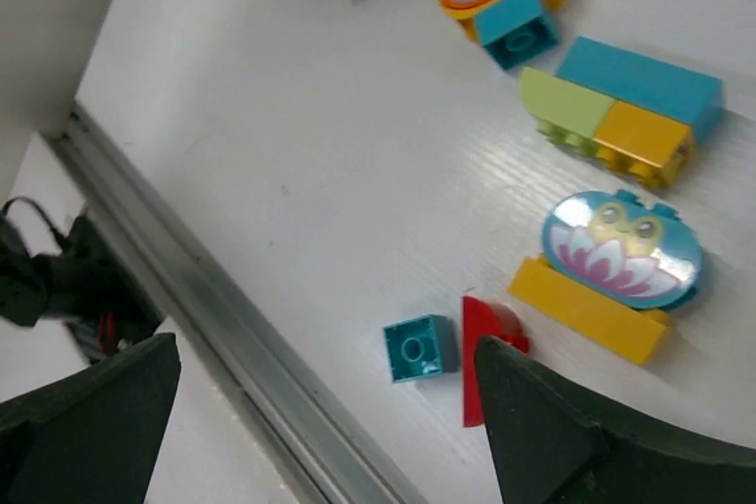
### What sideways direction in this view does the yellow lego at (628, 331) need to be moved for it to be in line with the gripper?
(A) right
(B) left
(B) left

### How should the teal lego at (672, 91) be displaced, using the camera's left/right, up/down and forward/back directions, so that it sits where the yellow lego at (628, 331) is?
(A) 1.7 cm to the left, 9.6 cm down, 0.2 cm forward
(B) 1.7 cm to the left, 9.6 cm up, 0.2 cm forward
(A) 1.7 cm to the left, 9.6 cm down, 0.2 cm forward

